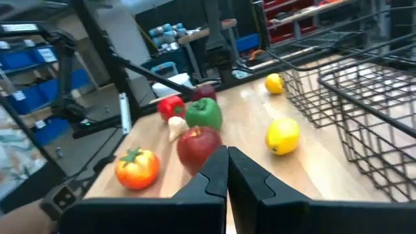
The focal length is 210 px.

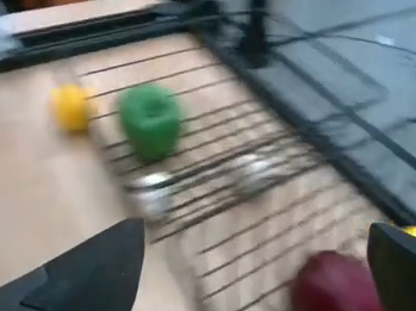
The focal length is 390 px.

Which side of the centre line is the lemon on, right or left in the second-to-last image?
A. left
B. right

B

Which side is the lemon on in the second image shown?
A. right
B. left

B

